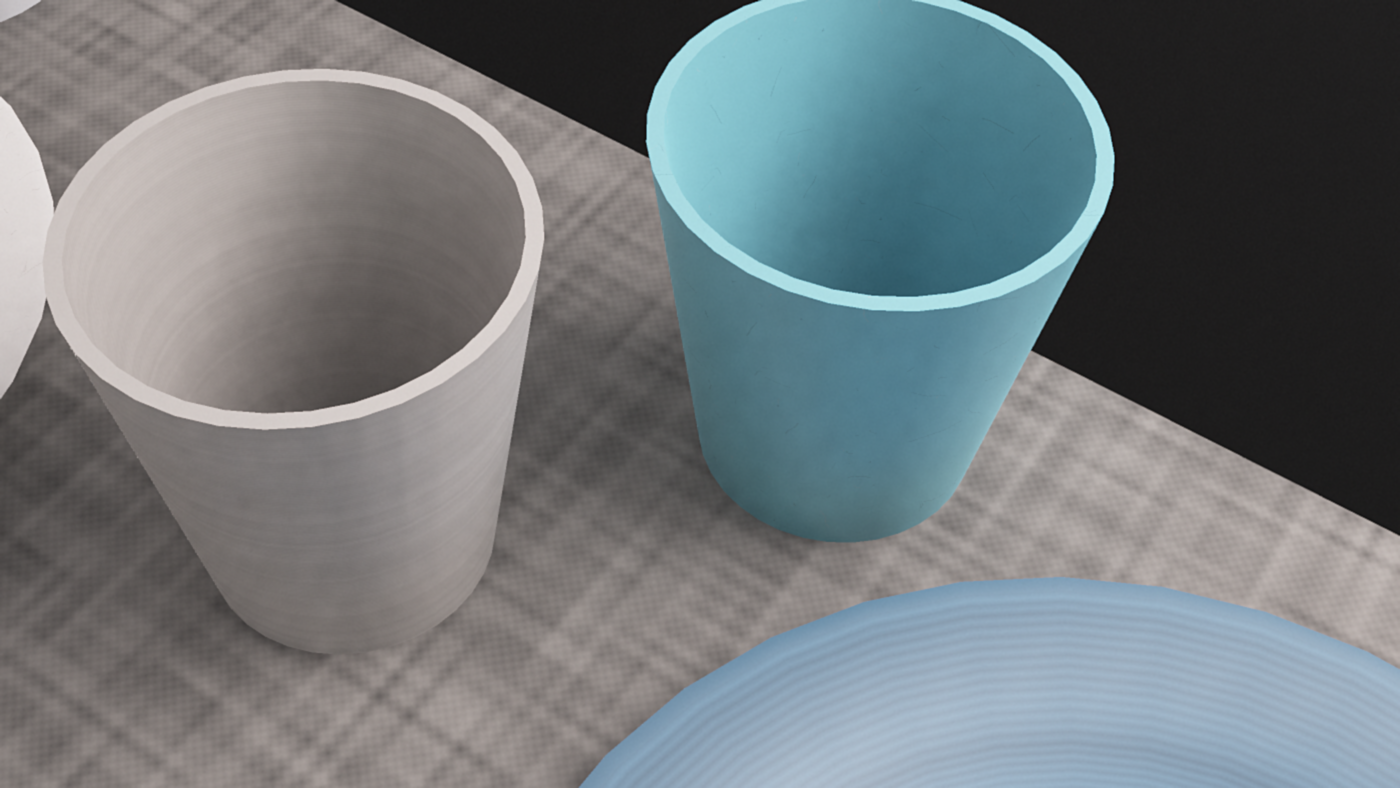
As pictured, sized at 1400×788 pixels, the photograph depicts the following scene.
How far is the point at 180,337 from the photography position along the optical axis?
13.52 inches

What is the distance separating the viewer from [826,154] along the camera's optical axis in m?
0.37

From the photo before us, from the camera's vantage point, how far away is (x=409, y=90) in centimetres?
32.7

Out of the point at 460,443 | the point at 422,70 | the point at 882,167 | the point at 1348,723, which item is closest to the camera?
the point at 460,443

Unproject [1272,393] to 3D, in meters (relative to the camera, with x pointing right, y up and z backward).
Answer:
(0.269, 0.000, -0.874)

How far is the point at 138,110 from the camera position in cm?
44.4

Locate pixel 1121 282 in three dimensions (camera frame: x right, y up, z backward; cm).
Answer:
(20.0, 5.3, -88.4)

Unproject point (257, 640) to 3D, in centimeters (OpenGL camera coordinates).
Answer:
(-8.4, -4.7, -35.5)

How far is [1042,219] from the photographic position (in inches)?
13.75

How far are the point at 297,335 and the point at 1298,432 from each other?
0.63m

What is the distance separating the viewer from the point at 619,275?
1.368 ft

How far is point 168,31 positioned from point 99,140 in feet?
0.13

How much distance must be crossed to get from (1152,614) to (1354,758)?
4.3 cm

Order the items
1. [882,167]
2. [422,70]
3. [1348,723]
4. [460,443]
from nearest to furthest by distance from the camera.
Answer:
1. [460,443]
2. [1348,723]
3. [882,167]
4. [422,70]

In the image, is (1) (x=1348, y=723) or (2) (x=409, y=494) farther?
(1) (x=1348, y=723)

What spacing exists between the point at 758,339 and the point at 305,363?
0.10m

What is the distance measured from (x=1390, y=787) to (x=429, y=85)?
0.27 meters

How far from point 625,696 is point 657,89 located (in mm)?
113

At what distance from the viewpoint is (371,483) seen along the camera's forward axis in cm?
29.9

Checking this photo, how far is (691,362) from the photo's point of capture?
0.35 meters

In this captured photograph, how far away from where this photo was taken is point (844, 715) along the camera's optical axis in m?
0.33

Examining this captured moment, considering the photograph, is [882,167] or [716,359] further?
[882,167]

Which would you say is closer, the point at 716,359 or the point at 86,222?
the point at 86,222
